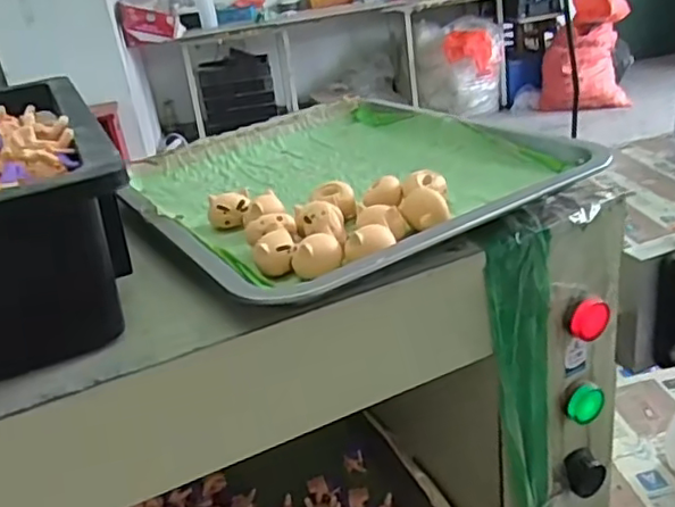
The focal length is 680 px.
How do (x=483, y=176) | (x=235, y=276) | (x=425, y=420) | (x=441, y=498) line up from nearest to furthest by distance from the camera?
(x=235, y=276), (x=483, y=176), (x=441, y=498), (x=425, y=420)

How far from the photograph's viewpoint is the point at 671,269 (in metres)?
0.294

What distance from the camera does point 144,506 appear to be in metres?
0.547

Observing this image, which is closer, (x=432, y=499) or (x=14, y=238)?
(x=14, y=238)

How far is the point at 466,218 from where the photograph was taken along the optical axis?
372 mm

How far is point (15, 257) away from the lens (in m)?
0.296

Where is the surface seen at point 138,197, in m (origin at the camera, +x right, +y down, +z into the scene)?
(-0.137, -0.039, 0.465)

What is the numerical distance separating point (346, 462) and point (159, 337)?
322 mm

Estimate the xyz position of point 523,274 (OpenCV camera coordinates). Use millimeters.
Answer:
(108, 12, 396)

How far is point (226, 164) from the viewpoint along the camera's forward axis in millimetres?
578

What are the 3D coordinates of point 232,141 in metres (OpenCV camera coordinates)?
(-0.092, -0.097, 0.591)

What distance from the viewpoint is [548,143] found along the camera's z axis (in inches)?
18.23

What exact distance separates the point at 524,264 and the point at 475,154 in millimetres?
135

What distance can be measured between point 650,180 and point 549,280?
30.94 inches

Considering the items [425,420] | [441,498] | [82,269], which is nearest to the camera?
[82,269]

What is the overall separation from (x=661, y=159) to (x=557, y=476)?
842 millimetres

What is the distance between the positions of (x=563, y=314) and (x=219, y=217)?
0.749 feet

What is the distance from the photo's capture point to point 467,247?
390 mm

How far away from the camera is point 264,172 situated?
553 mm

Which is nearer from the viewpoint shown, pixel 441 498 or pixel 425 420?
pixel 441 498

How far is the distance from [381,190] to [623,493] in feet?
1.120

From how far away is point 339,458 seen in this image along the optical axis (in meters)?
0.628
